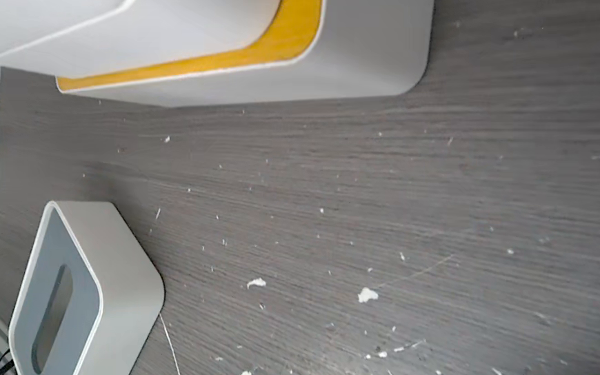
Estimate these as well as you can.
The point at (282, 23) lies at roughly 7.0 inches from the camera.
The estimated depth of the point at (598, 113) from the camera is 8.3 inches.
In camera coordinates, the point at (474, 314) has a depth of 9.1 inches.
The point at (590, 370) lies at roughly 8.2 inches from the camera.
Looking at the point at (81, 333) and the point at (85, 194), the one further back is the point at (85, 194).
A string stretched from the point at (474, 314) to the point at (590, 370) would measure 1.6 inches.
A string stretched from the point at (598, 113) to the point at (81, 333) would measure 12.8 inches.
